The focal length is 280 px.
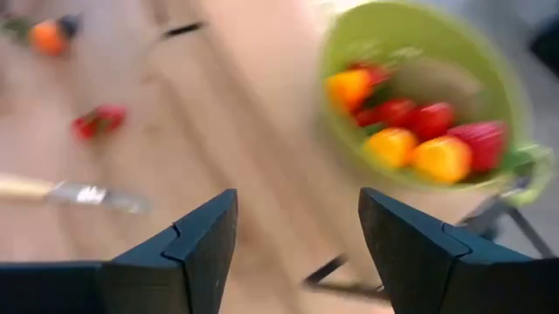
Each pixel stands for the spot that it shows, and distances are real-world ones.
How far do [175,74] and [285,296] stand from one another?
32.6cm

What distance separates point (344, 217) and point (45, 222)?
1.130ft

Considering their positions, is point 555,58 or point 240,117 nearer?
point 240,117

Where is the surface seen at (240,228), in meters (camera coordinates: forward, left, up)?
(0.340, 0.043, -0.088)

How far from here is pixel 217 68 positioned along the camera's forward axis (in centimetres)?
42.1

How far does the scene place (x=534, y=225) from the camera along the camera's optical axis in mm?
1470

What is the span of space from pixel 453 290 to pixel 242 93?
0.383 meters

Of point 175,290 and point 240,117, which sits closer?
point 175,290

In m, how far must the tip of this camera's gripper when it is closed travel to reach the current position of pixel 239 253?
0.246

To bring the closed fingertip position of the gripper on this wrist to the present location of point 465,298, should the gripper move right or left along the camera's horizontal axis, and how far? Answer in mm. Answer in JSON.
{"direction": "right", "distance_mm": 28}

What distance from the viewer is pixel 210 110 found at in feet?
1.285

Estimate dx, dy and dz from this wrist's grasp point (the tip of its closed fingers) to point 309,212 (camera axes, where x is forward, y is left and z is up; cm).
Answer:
(25.6, -3.2, -5.5)

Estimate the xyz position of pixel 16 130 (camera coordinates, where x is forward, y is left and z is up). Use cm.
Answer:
(32.9, 30.6, 2.9)

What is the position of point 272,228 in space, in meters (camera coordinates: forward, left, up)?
(0.348, 0.005, -0.090)

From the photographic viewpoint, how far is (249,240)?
1.105 feet

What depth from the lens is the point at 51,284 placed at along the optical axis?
3.3cm

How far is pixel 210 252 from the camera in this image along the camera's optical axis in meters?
0.072

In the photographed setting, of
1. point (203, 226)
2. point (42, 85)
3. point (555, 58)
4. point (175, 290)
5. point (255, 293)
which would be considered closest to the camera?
point (175, 290)

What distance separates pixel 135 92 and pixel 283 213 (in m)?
0.254

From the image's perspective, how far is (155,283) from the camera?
0.046 m

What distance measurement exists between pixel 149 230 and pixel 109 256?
1.82 inches

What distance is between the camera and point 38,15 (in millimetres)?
391

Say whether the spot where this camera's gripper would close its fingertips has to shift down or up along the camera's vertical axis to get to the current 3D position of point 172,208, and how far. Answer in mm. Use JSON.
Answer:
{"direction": "down", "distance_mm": 43}

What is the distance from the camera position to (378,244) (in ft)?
0.299

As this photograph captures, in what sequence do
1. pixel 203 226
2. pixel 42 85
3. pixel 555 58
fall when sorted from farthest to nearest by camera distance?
pixel 555 58
pixel 42 85
pixel 203 226
